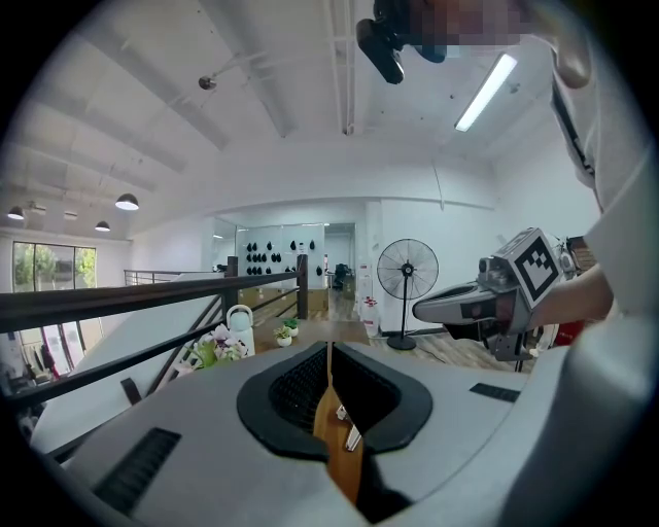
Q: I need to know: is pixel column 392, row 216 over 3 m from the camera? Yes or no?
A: No.
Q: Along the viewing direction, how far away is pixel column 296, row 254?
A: Approximately 4.40 m.
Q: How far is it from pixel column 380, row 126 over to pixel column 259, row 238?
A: Approximately 4.17 m.
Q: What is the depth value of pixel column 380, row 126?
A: Approximately 2.06 m.
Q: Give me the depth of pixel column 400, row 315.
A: Approximately 2.29 m.
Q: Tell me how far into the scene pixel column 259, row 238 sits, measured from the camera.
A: Approximately 4.50 m.
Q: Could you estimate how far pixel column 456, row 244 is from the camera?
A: Approximately 2.20 m.
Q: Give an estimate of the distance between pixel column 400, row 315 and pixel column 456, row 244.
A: Approximately 1.55 m.
